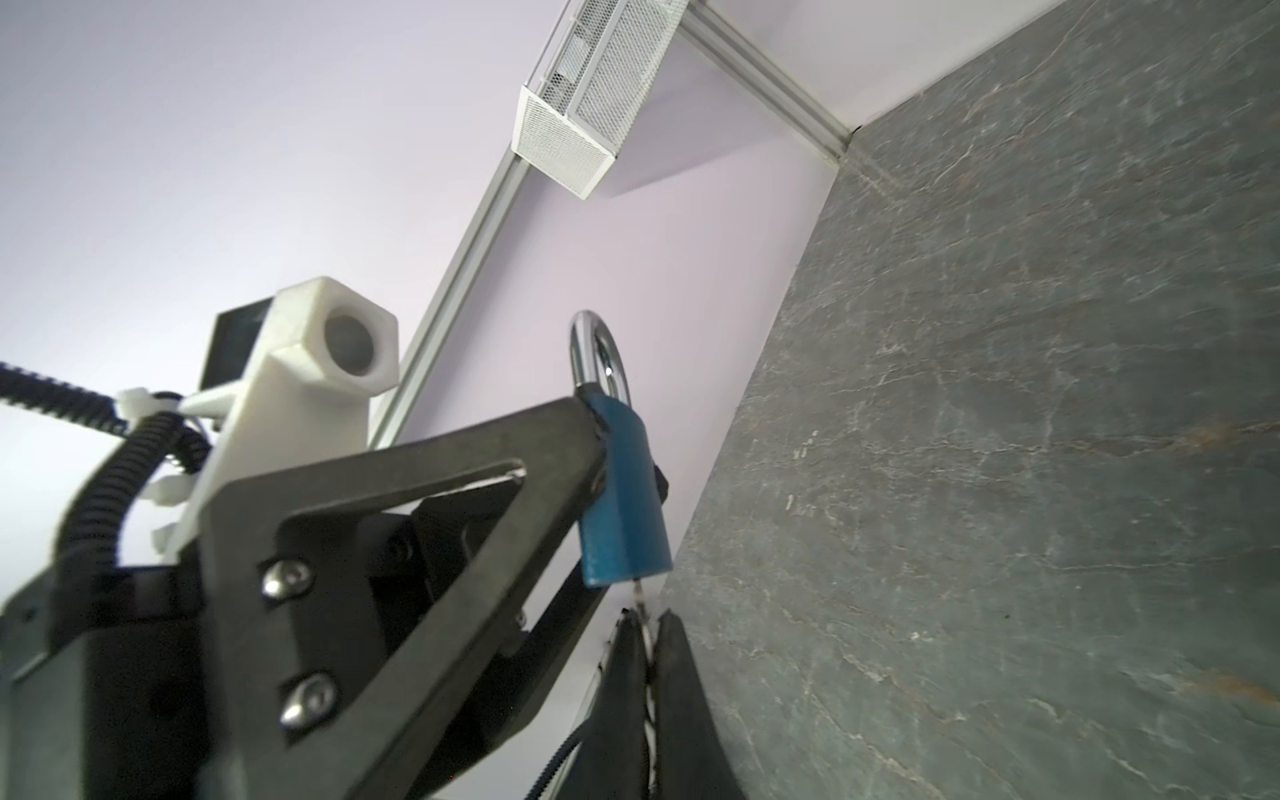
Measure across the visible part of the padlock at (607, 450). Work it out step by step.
Physical span: about 5.9 cm
Edge pixels: (584, 310), (629, 579)
Span in the image = sqrt((629 - 584)^2 + (579 - 310)^2) = 273 px
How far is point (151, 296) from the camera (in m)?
0.473
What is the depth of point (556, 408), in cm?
8.9
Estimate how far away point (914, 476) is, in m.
0.333
